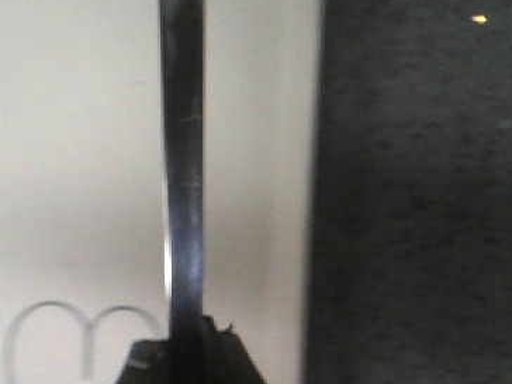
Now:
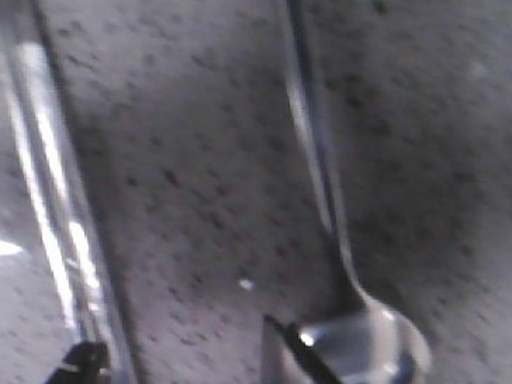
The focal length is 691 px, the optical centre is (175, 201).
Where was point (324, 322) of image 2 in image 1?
out of view
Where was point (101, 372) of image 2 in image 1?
on the gripper
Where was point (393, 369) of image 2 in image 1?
out of view
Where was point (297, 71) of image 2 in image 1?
out of view
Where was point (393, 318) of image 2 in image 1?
out of view
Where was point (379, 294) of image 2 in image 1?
out of view
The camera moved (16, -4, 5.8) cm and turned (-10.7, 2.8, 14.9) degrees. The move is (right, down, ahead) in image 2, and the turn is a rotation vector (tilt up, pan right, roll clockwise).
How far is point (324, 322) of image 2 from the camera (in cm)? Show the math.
Match in image 1: out of view, so can't triangulate
Depth by eye ≈ 16.7 cm
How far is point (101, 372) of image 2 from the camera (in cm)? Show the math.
Match in image 1: it moves with the camera, so can't triangulate
Depth by eye ≈ 10.2 cm
